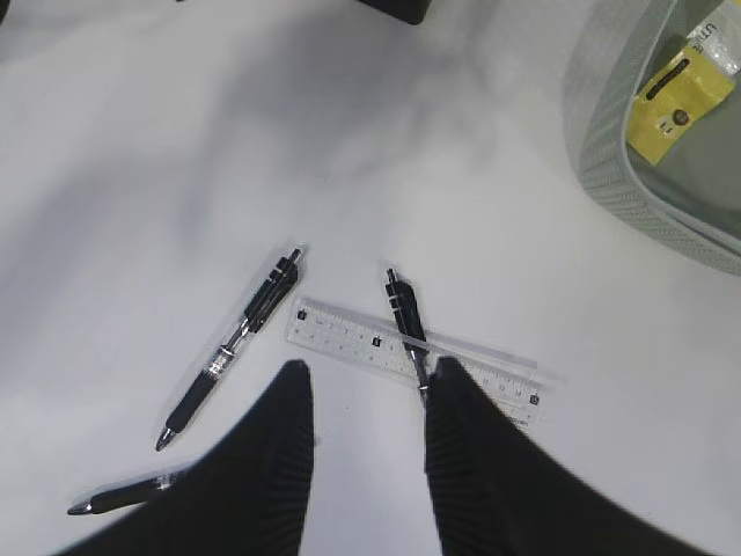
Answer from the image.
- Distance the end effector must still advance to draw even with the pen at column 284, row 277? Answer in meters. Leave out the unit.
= 0.214
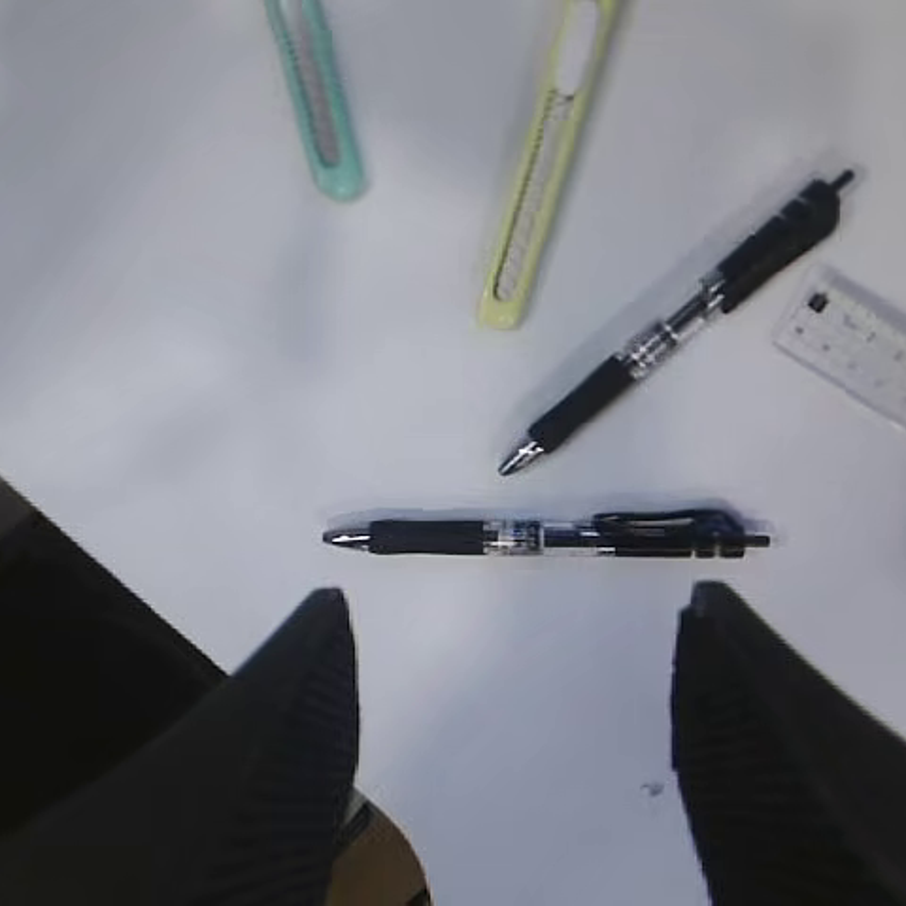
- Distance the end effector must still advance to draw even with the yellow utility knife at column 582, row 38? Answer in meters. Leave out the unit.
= 0.211
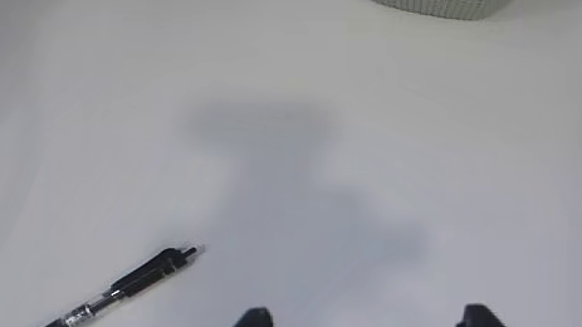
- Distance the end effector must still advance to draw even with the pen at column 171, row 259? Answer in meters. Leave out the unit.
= 0.260
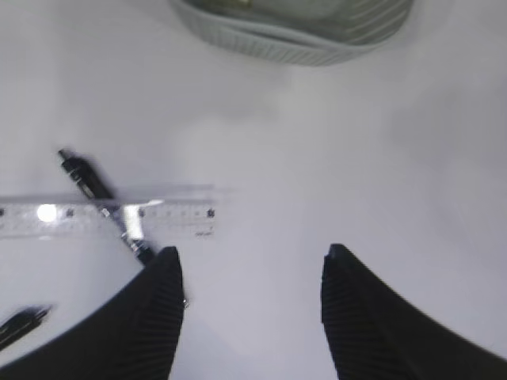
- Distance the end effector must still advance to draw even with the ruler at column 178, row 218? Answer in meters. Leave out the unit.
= 0.153
